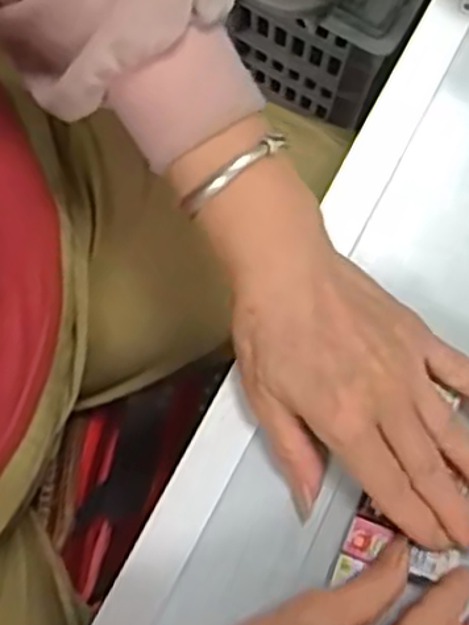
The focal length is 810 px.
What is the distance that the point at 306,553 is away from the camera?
1.272 feet

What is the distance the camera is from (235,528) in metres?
0.39

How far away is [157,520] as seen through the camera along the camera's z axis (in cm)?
38.9

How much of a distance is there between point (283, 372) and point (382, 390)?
0.04 meters

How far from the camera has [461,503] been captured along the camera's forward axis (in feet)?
1.21

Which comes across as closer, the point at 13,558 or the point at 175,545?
the point at 175,545

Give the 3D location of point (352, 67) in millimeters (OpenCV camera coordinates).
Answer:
(112, -232, 750)

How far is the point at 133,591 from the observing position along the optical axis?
0.38m

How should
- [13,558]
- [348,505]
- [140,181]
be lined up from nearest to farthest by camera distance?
[348,505] < [140,181] < [13,558]

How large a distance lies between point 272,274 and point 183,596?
152mm

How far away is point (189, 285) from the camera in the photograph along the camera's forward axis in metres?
0.48

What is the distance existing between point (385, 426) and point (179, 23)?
0.19 m

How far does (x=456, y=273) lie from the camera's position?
0.40 meters

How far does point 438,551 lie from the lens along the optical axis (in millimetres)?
375

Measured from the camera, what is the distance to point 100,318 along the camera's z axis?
47.2 cm

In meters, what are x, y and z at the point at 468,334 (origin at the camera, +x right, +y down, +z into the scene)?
(0.118, 0.011, 0.400)

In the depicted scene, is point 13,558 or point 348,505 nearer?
point 348,505

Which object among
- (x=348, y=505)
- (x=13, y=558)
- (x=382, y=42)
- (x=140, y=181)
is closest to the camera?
(x=348, y=505)

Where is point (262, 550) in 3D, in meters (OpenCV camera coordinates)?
(0.015, 0.109, 0.390)

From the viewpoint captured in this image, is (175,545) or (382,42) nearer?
(175,545)

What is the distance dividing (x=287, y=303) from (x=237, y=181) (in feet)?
0.18

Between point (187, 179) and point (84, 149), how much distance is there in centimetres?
12.0

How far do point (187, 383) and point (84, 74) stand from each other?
0.72 m
